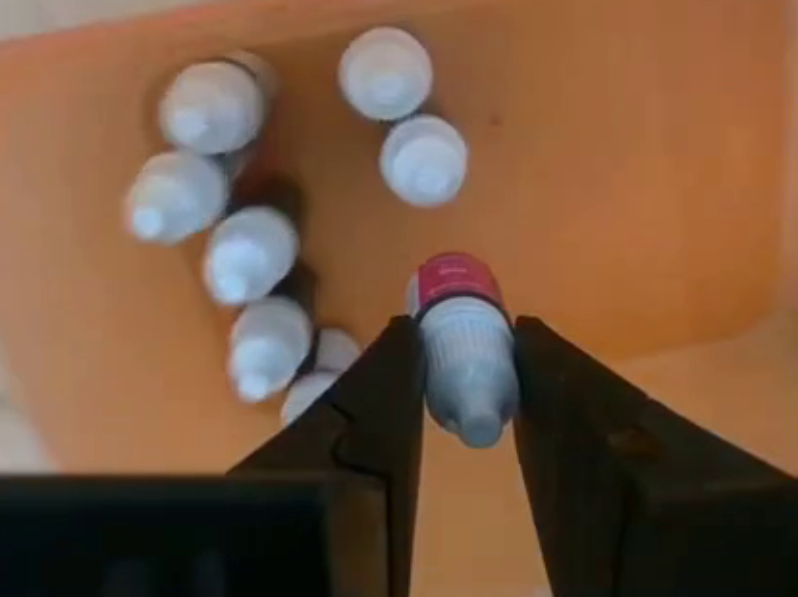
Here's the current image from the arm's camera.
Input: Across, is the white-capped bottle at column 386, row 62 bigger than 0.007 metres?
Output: yes
